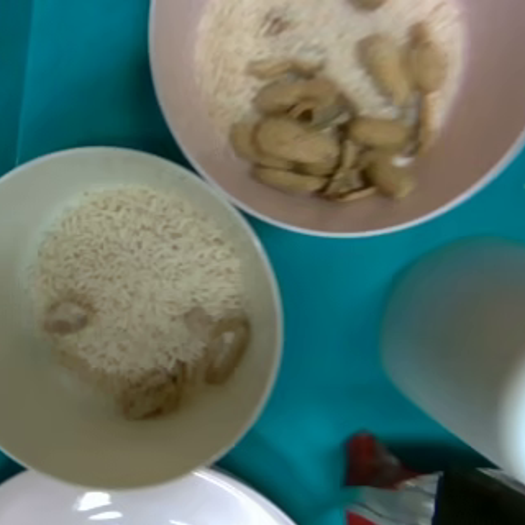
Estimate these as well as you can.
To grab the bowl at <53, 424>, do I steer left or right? Pretty sure it's left.
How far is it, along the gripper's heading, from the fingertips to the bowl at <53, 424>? Estimated 9.6 cm.
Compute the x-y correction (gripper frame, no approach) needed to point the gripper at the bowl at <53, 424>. You'd move 5.1 cm left and 6.5 cm down.
